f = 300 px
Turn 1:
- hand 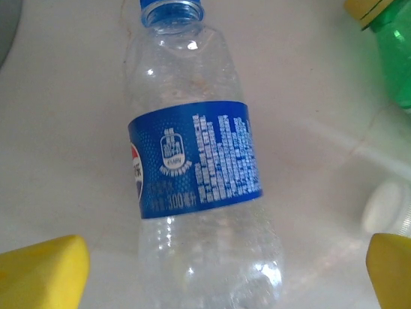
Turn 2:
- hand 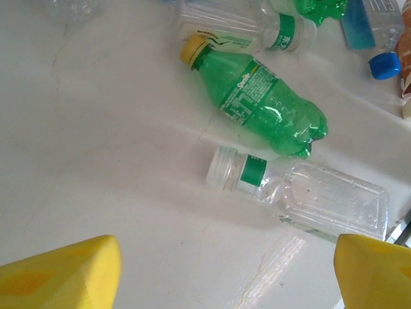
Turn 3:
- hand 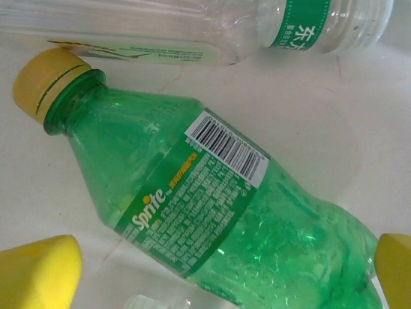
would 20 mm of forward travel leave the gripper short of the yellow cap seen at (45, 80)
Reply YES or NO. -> YES
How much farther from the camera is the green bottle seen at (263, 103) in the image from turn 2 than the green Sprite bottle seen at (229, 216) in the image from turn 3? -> 175 mm
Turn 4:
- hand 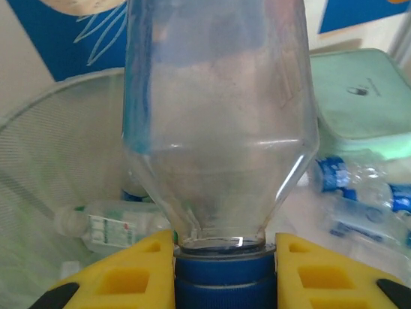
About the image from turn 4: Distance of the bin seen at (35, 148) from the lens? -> 331 mm
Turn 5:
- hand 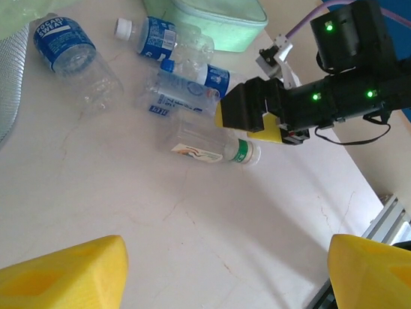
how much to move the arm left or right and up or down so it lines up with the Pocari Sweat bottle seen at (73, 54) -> 193 mm left and 8 mm up
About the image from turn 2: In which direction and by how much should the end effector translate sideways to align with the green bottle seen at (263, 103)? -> 35 mm right
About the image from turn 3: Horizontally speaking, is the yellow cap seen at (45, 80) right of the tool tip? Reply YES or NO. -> NO
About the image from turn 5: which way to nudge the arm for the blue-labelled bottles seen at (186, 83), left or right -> Left
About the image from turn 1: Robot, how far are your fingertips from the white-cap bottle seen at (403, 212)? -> 100 mm
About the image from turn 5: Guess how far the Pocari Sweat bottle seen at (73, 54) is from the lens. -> 370 mm
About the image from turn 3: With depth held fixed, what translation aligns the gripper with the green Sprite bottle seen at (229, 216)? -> 1 mm right and 9 mm up
